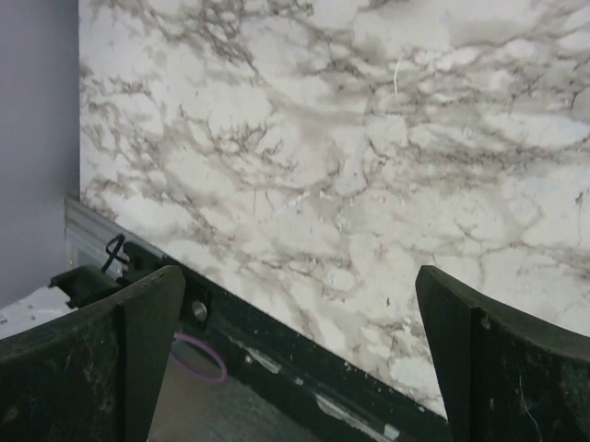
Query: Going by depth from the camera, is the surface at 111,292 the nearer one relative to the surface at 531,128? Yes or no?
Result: no
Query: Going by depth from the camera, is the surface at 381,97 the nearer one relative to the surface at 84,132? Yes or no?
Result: yes
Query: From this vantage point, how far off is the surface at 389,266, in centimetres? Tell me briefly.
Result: Depth: 40.0 centimetres.
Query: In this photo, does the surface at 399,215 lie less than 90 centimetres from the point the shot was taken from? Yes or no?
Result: yes
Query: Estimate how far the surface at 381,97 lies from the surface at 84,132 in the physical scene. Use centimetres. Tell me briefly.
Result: The distance is about 53.2 centimetres.
